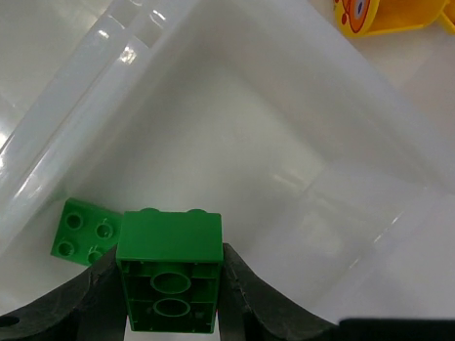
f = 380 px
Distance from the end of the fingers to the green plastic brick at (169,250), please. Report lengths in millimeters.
32
